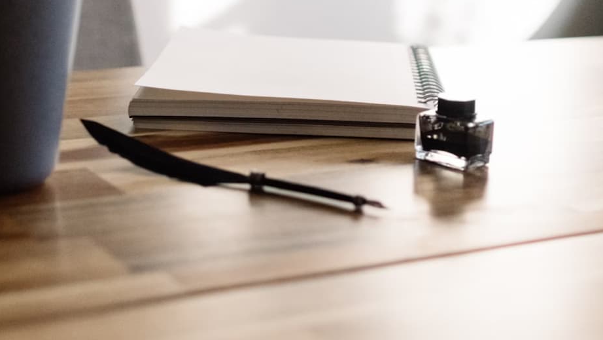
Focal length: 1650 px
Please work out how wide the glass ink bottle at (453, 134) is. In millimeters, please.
That'd be about 38mm.
